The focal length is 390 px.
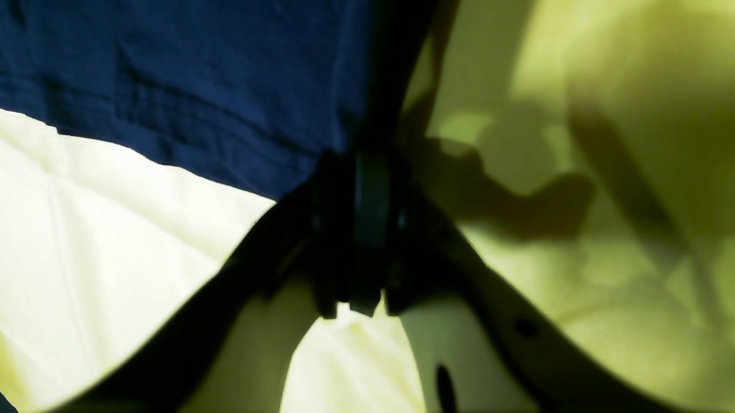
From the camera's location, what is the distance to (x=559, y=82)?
9.2cm

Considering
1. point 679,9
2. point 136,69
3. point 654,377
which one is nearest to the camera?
point 679,9

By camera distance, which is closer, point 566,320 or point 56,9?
point 566,320

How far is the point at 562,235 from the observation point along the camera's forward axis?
0.105m

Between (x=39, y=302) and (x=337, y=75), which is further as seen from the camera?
(x=39, y=302)

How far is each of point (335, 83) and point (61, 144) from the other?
193 mm

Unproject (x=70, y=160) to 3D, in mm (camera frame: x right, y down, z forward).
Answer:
(-168, -26, 217)

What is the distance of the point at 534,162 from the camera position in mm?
101

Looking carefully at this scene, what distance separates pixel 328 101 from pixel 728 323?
0.382ft

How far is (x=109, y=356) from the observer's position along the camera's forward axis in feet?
1.015

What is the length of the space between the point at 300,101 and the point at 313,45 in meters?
0.018

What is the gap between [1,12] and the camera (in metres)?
0.195

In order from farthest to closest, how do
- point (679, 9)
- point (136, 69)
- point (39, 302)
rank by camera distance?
point (39, 302) → point (136, 69) → point (679, 9)

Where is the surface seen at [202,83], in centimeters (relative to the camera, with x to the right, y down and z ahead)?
(-6.2, -4.6, 14.6)

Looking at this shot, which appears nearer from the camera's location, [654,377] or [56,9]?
[654,377]

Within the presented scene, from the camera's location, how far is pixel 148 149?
0.578ft

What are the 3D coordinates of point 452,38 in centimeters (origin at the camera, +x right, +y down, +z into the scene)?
(2.1, -4.2, 9.9)

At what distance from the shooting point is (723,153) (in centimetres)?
8.3

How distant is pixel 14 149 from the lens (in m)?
0.251

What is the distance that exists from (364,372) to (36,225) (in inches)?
10.80

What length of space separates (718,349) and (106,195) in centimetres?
26.1

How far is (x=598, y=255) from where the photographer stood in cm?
10.3

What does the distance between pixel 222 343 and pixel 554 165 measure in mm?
85
